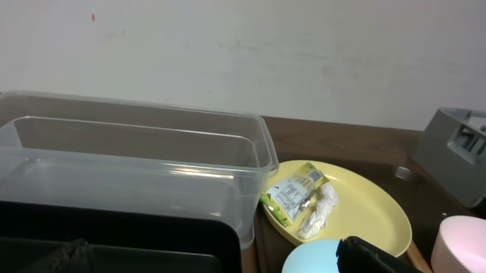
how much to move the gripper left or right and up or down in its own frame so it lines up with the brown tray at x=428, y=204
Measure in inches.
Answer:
Right: 12.3 in and down: 6.7 in
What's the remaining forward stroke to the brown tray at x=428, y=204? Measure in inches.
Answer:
10.2 in
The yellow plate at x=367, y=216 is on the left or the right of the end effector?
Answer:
Right
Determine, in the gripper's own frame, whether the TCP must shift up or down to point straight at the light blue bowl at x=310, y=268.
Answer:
Down
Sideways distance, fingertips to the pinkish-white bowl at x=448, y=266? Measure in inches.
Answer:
Right: 9.0 in
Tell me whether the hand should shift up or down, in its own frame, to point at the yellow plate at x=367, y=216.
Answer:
Down
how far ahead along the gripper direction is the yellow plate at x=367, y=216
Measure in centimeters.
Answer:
21.7 cm
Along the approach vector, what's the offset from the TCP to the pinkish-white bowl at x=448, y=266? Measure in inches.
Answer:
4.9 in
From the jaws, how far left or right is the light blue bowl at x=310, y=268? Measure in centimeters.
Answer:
Right: 9.0 cm
